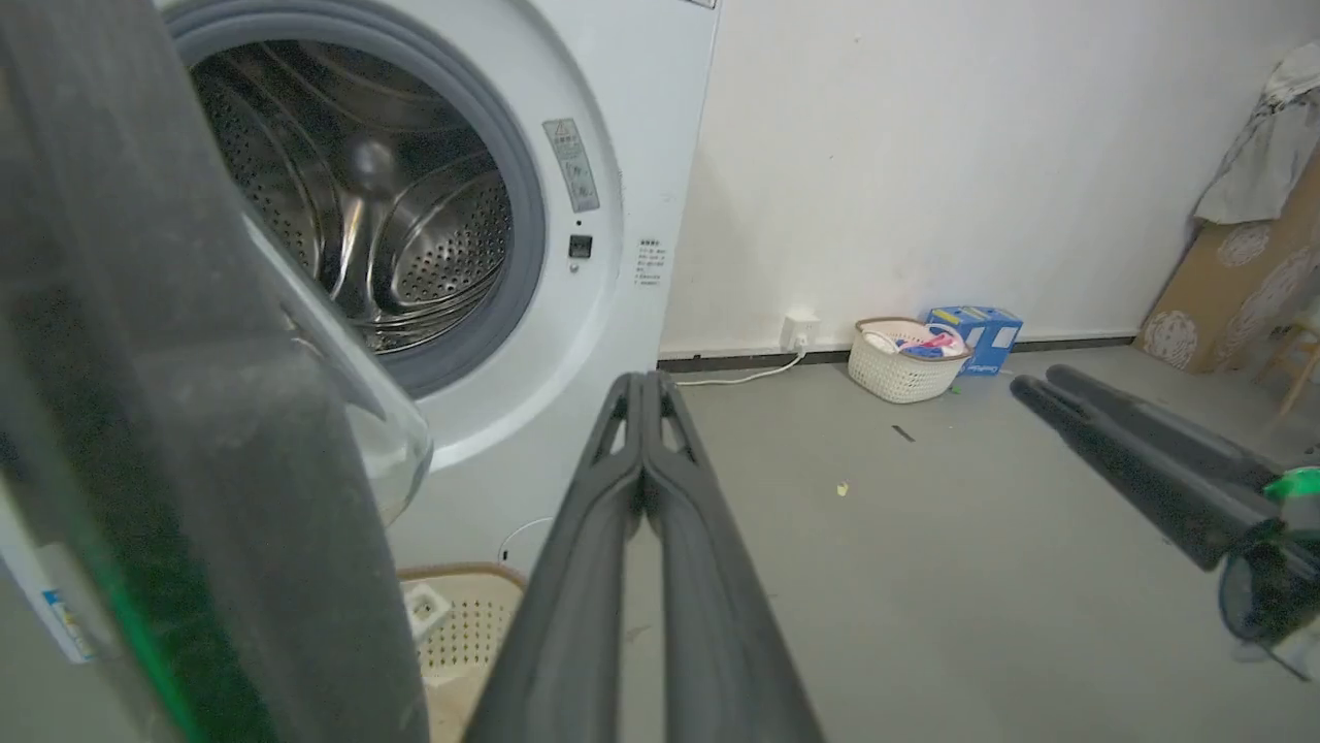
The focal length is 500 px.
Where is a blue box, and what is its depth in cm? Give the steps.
Position in the image: (987, 326)
Opposite edges: (974, 307), (974, 375)
Apparent size = 375 - 307 = 68 px
Real size ≈ 21.5 cm
Depth = focal length × real size / apparent size = 500 × 21.5 / 68 = 158.1 cm
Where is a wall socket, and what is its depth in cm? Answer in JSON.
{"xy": [799, 321], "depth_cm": 132.8}
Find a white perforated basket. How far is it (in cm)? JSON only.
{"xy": [904, 378], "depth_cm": 127.9}
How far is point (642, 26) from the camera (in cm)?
39.4
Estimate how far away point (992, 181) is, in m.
1.31
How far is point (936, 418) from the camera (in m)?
1.28
